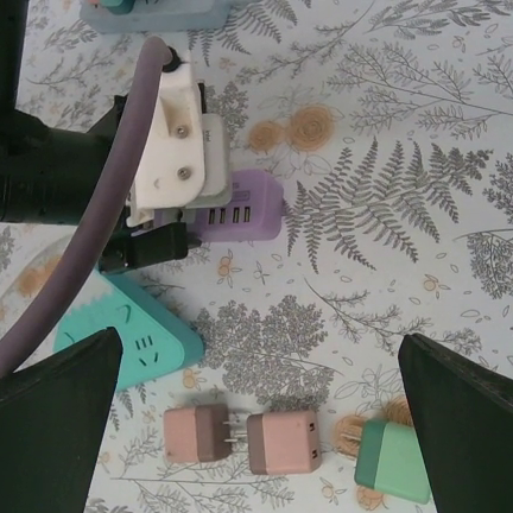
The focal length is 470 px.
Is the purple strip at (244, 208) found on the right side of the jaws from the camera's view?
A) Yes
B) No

B

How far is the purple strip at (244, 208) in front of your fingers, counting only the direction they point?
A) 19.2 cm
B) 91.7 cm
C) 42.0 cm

A

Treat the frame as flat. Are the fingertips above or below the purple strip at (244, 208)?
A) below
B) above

A

